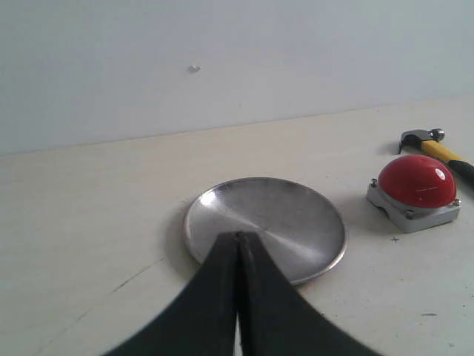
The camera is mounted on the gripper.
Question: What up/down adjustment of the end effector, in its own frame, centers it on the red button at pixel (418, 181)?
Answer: 0.099 meters down.

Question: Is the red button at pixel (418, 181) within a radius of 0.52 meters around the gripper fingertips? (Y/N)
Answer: Y.

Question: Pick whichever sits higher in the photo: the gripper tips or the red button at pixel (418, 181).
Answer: The red button at pixel (418, 181).

